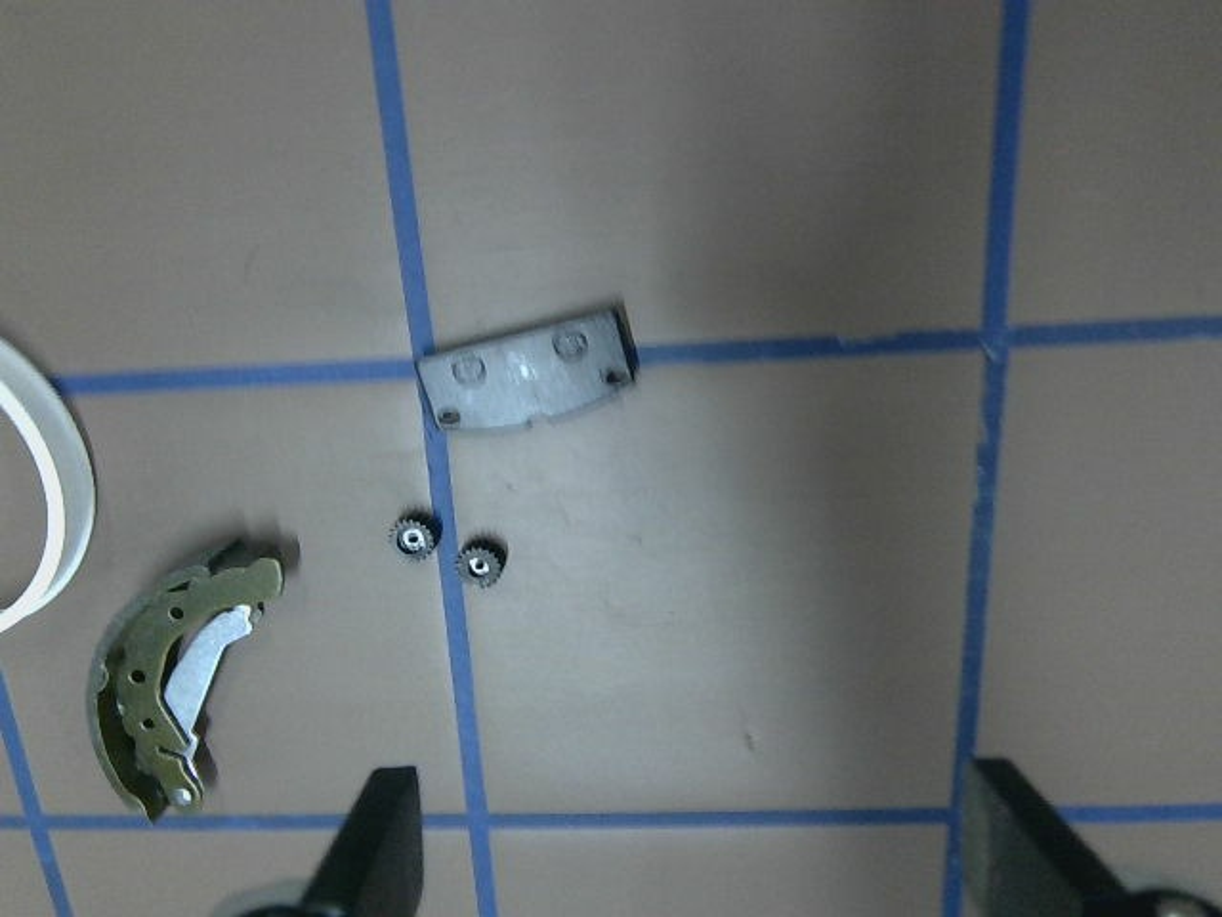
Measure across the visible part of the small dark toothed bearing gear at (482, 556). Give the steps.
Physical span: about 2.1 cm
Endpoints: (475, 583), (487, 539)
Apparent span = sqrt((487 - 475)^2 + (583 - 539)^2) = 46 px
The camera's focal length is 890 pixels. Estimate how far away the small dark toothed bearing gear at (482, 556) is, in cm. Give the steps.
Depth = focal length * physical span / apparent span = 890 * 2.1 / 46 = 40.6 cm
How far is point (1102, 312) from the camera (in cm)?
36.1
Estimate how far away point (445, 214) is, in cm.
36.7
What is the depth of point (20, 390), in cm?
38.5
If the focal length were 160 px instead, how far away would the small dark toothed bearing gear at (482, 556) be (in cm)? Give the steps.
Depth = focal length * physical span / apparent span = 160 * 2.1 / 46 = 7.3 cm
